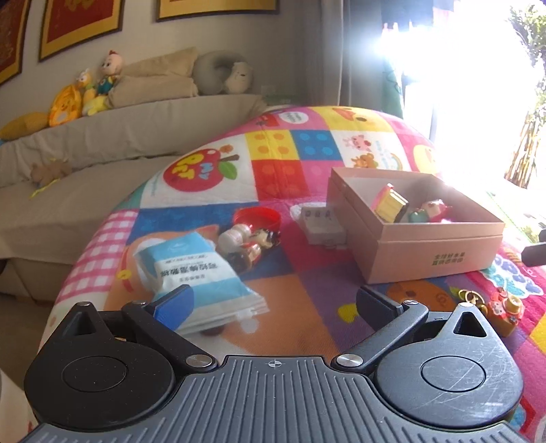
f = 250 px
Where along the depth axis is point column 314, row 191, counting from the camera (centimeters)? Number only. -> 45.9
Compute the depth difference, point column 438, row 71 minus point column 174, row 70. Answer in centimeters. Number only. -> 90.1
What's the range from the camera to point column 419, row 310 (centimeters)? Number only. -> 8.1
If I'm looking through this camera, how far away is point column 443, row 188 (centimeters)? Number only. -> 34.6
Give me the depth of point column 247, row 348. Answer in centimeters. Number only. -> 17.5
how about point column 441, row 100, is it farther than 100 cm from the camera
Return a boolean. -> True
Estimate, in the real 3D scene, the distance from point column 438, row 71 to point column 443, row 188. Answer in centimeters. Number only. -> 270.6
